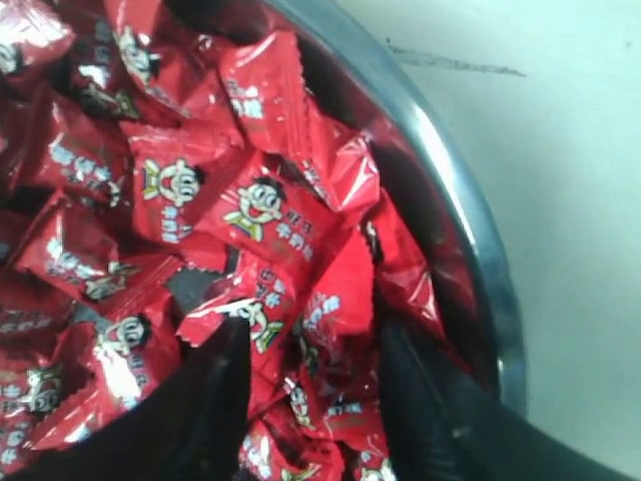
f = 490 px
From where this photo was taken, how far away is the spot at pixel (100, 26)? ~4.8 inches.
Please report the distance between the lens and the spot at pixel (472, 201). ~4.2 inches.
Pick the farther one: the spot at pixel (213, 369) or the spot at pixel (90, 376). The spot at pixel (90, 376).
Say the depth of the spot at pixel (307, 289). ~5.2 inches.
